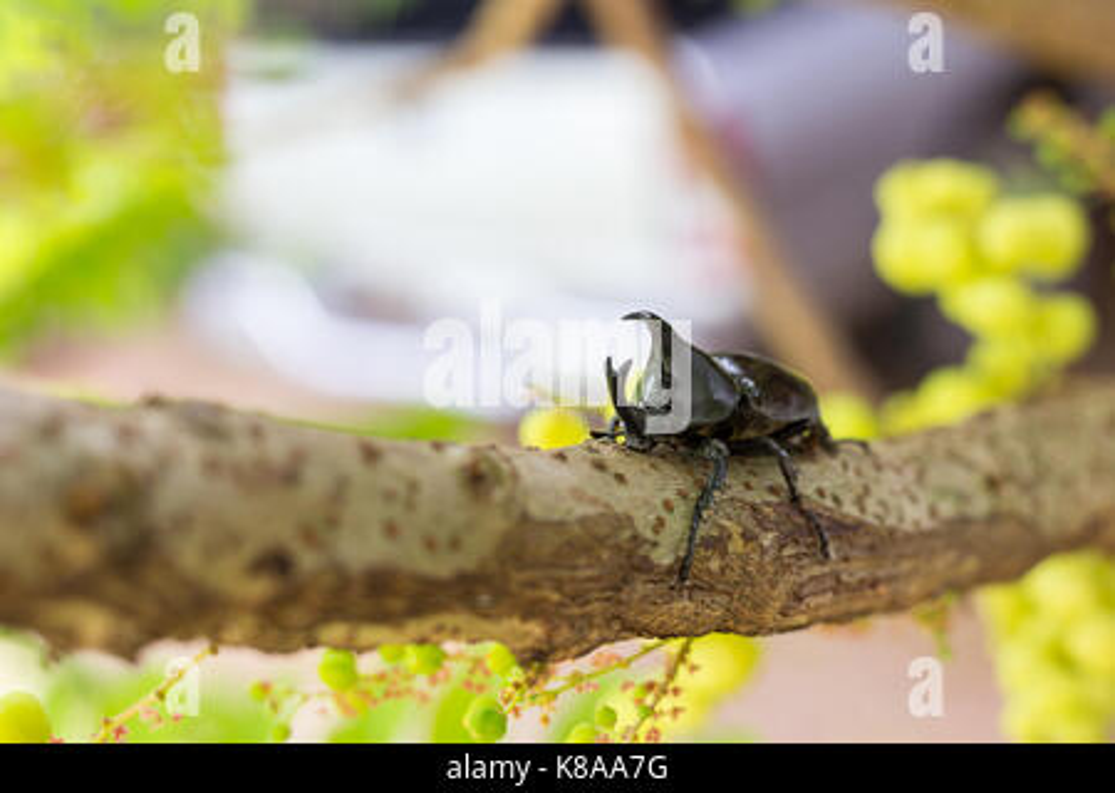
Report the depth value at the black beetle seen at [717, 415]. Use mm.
around 282 mm
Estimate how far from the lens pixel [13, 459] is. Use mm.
around 211 mm
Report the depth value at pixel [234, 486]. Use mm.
around 221 mm
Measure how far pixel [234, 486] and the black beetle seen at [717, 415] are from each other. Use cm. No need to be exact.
around 10 cm
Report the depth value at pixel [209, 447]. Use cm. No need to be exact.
around 22 cm
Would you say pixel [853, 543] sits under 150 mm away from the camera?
no
